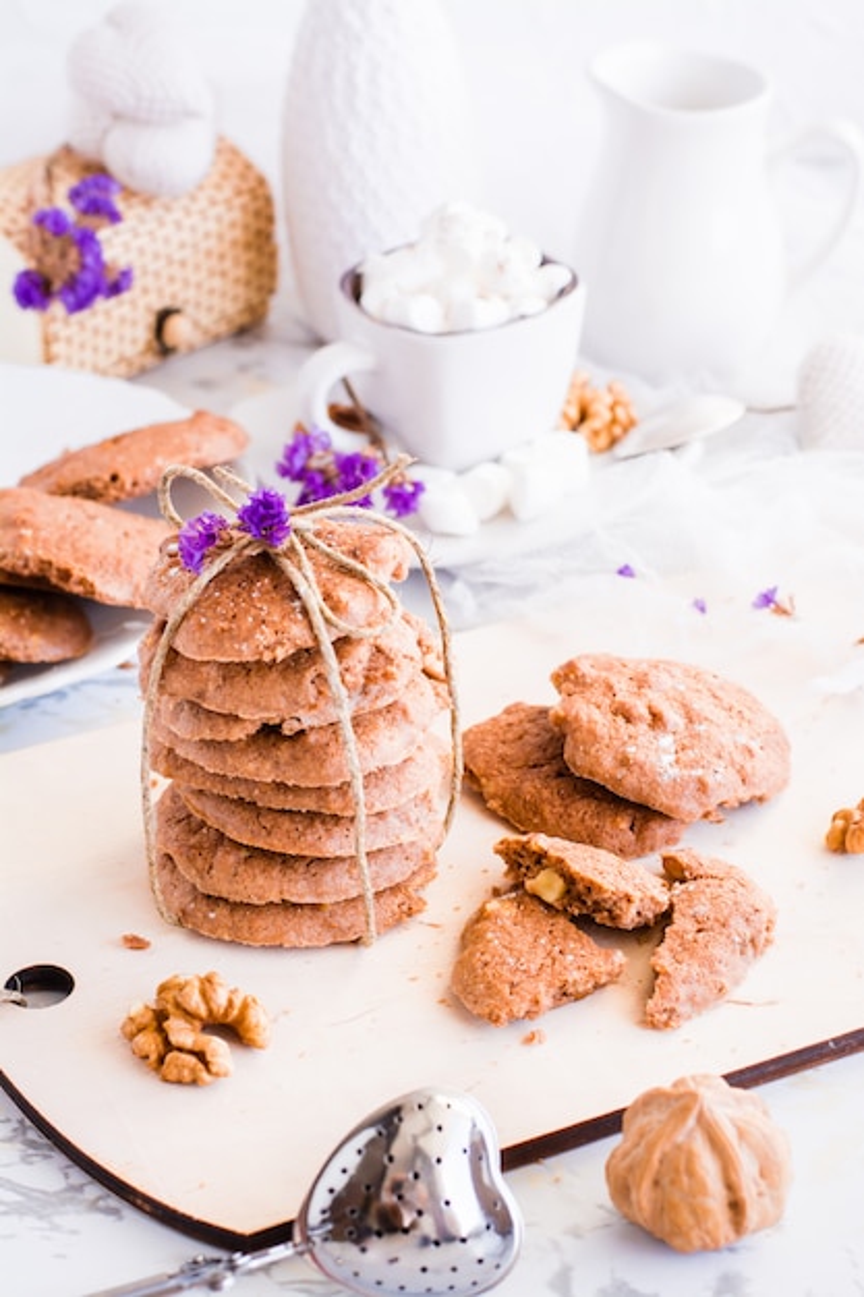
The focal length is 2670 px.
The heart-shaped strainer near column 392, row 1211 has a depth from the camera of 55.3 cm.
The white ceramic mug near column 448, row 378 has a depth from the camera of 77.5 cm.
Point column 461, row 365 has a depth from the camera of 77.3 cm.
The single cookie near column 313, row 796 has a depth from the camera of 61.2 cm.
Point column 305, row 65 has a depth from the camera of 85.8 cm.
Point column 833, row 885 has a depth from the camera of 64.4 cm.
From where the picture was taken, point column 405, row 1036 is about 60.3 cm away.
